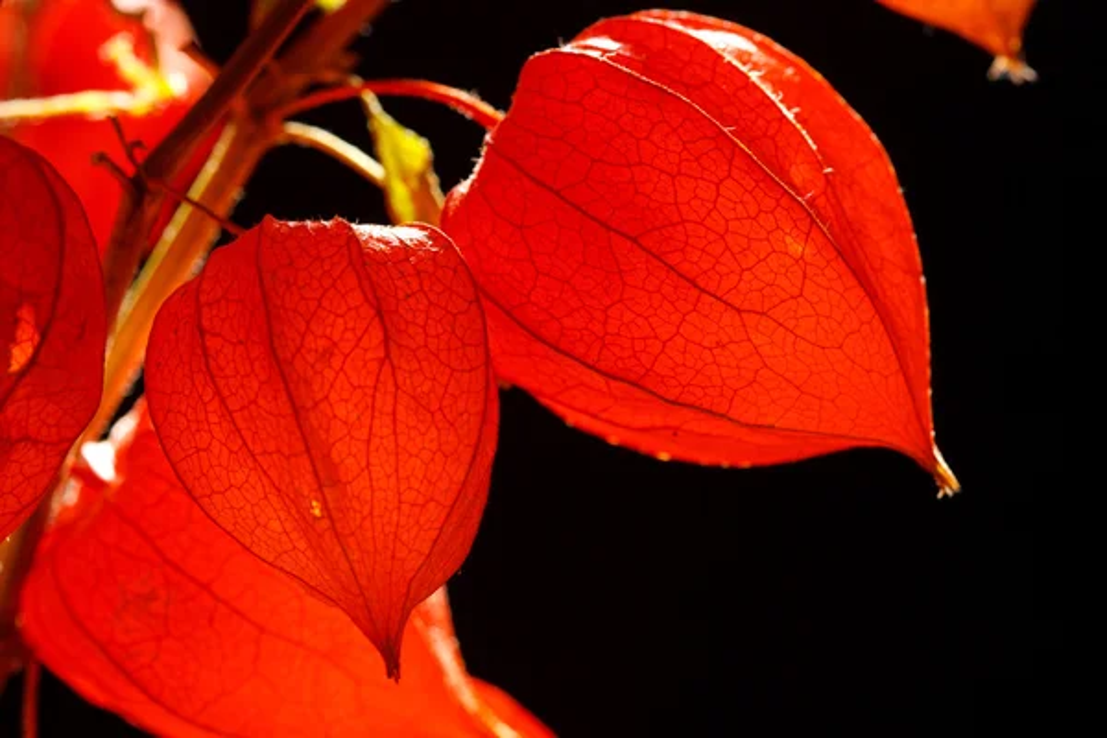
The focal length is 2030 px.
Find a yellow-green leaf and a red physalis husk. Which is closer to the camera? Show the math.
Yellow-green leaf: at (404, 168), depth ≈ 21.1 cm
Red physalis husk: at (698, 251), depth ≈ 17.2 cm
Depths: 17.2 < 21.1
Closer: red physalis husk
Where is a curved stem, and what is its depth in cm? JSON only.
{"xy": [403, 91], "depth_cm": 20.1}
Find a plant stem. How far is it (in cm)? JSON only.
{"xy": [178, 257], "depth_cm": 20.7}
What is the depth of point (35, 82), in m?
0.244
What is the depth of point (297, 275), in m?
0.165
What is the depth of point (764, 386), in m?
0.173
